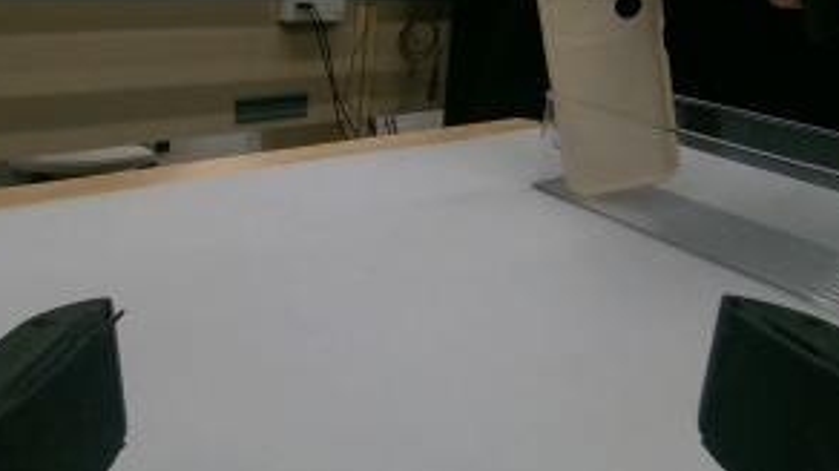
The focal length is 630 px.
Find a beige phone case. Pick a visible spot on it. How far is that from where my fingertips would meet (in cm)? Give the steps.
Where the fingertips would meet: pixel (395, 325), depth ≈ 11.4 cm
Beige phone case: pixel (601, 21), depth ≈ 45.6 cm
Ahead = object depth − fingertip depth = 45.6 − 11.4 = 34.2 cm
Right of the fingertips ≈ 18.1 cm
Down from the fingertips ≈ -20.1 cm
Distance = √(ahead² + right² + down²) = √(34.2² + 18.1² + (-20.1)²) = 43.6 cm
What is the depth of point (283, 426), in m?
0.24
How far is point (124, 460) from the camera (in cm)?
21.8
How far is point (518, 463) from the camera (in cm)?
22.6
